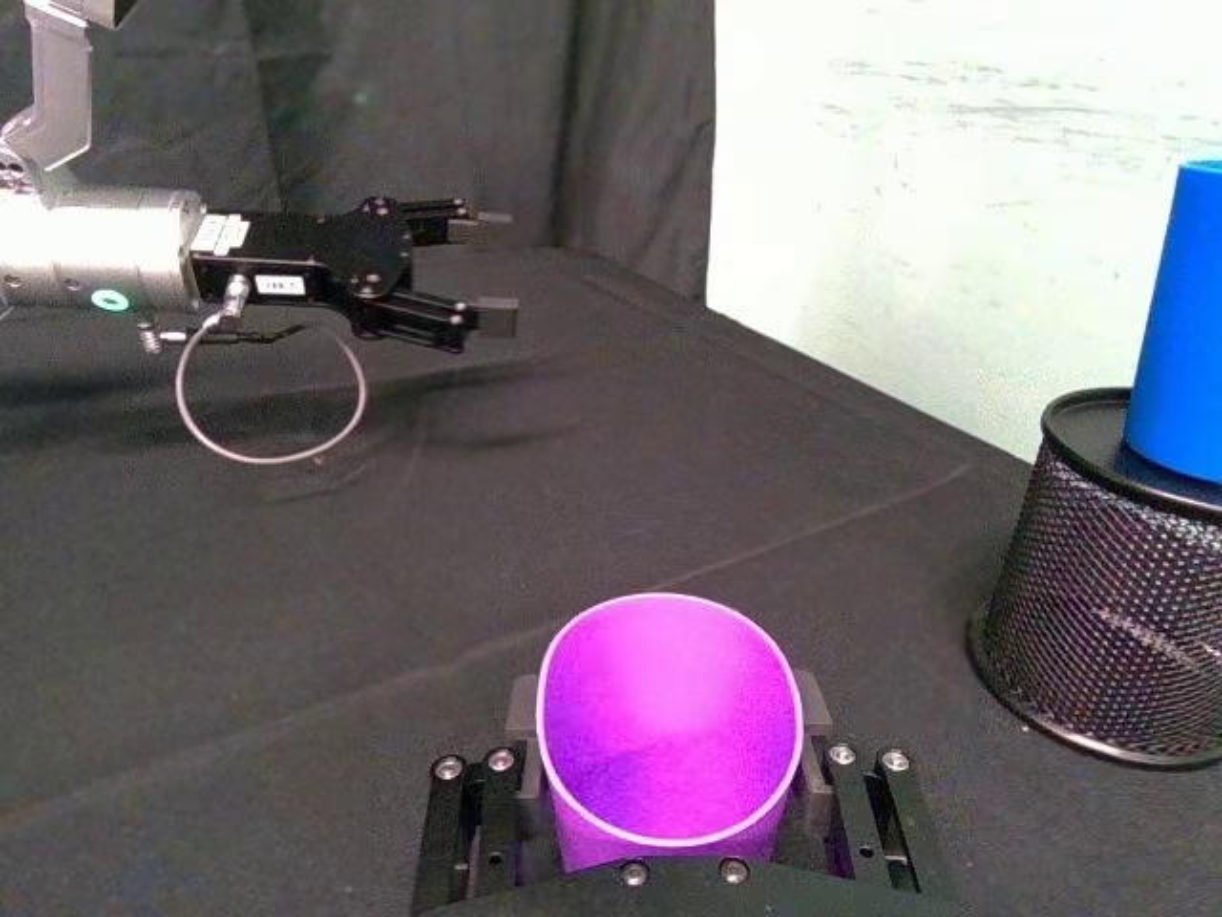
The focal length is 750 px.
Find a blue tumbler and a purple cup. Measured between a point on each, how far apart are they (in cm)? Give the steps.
Blue tumbler: pixel (1173, 428), depth: about 21.6 cm
Purple cup: pixel (669, 715), depth: about 17.5 cm
Difference in the image plane: about 16.5 cm
Depth difference = 21.6 - 17.5 = 4.1 cm
Straight-line distance = sqrt(difference in the image plane^2 + depth difference^2) = sqrt(16.5^2 + 4.1^2) = 17.0 cm
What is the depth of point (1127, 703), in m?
0.24
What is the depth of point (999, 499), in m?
0.39
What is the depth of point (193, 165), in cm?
67.5
